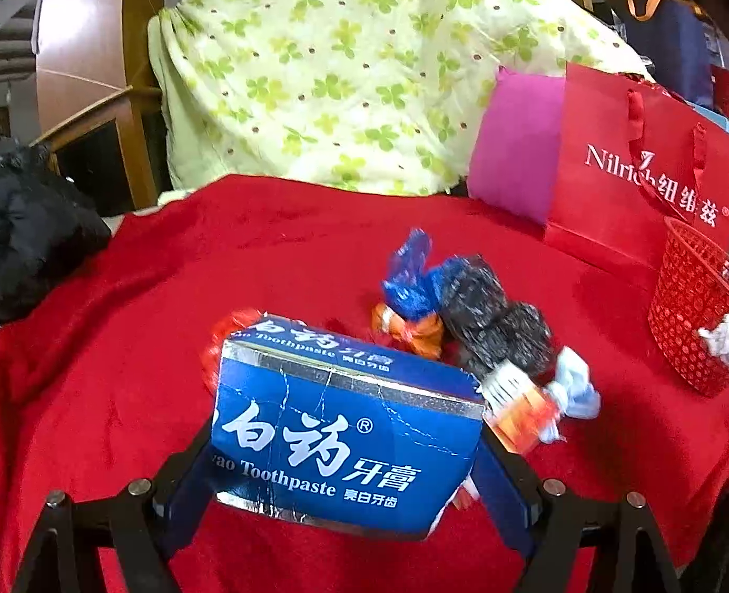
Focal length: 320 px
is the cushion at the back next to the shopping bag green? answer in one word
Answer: pink
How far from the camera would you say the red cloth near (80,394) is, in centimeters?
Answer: Approximately 24.1 centimetres
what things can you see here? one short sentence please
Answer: there's a toothpaste box in a gripper, some crumpled plastic bags, a red cloth, a pink cushion, a red shopping bag, a red basket and a flowered fabric.
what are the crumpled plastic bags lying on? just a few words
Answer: on the red cloth
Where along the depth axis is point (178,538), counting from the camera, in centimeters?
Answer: Approximately 5.4 centimetres
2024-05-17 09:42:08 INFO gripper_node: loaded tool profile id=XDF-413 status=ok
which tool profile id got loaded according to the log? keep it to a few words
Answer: tool profile XDF-413
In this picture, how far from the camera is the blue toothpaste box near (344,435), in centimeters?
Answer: Approximately 9.0 centimetres
